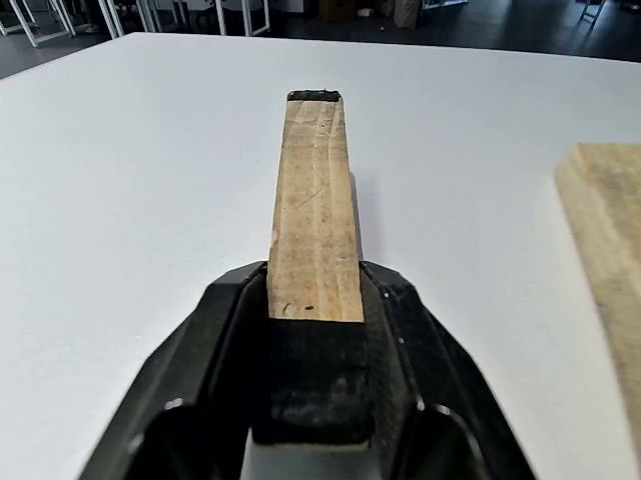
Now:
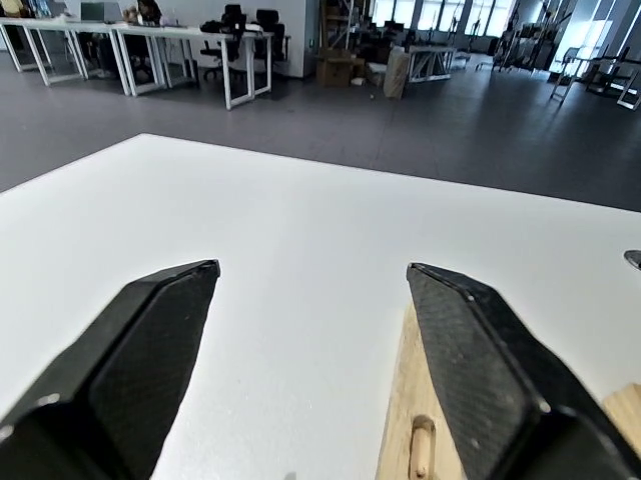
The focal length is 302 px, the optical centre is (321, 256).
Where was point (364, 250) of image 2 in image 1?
[466, 109]
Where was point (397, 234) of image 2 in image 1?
[503, 92]
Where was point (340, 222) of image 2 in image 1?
[419, 85]
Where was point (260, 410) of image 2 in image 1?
hidden
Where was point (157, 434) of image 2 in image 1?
on the gripper
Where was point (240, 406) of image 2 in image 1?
hidden
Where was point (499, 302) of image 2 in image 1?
on the gripper
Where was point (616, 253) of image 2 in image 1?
out of view
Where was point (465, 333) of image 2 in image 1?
on the gripper
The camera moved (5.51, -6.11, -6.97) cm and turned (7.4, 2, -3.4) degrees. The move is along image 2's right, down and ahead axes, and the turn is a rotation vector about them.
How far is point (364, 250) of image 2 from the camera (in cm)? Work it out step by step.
Same point in image 1: (466, 109)
Lens distortion: small
Without the rotation = (466, 109) rotated by (-7.4, -2, 3.4) degrees = (453, 164)
Shift in x = 453 - 364 = 89 px
Pixels from centre = 453 - 321 = 132 px
Depth = (focal length * move right - pixels from centre * move ahead) / shift = (302 * 5.51 - 132 * (-6.97)) / 89 = (1664.02 - (-920.04)) / 89 = 2584.06 / 89 = 29.0 cm
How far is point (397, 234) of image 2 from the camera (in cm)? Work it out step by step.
Same point in image 1: (503, 92)
Lens distortion: small
Without the rotation = (503, 92) rotated by (-7.4, -2, 3.4) degrees = (487, 152)
Shift in x = 487 - 397 = 90 px
Pixels from centre = 487 - 321 = 166 px
Depth = (focal length * move right - pixels from centre * move ahead) / shift = (302 * 5.51 - 166 * (-6.97)) / 90 = (1664.02 - (-1157.02)) / 90 = 2821.04 / 90 = 31.3 cm
